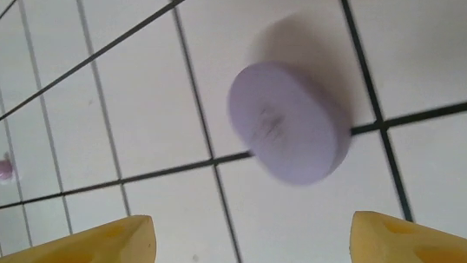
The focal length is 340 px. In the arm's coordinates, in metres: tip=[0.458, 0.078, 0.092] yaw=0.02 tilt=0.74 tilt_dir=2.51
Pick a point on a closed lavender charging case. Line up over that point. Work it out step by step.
Closed lavender charging case: at (288, 121)
Going straight down, the gripper lands at: (352, 173)
Gap right in the picture ≈ -0.016 m
Gap up in the picture ≈ 0.025 m
Picture right, in the arm's axes = (cos(yaw), sin(yaw)) = (cos(0.02), sin(0.02)) = (1.000, 0.020)
Picture up, in the arm's axes = (-sin(yaw), cos(yaw)) = (-0.020, 1.000)
Move = gap right · picture right + gap up · picture up = -0.016 · (1.000, 0.020) + 0.025 · (-0.020, 1.000) = (-0.017, 0.025) m
New position = tip + move = (0.458, 0.078) + (-0.017, 0.025) = (0.441, 0.103) m
Length of the move = √((-0.017)² + 0.025²) = 0.030 m
Lined up before the move (within 0.02 m)? 0.030 ≥ 0.02, so no
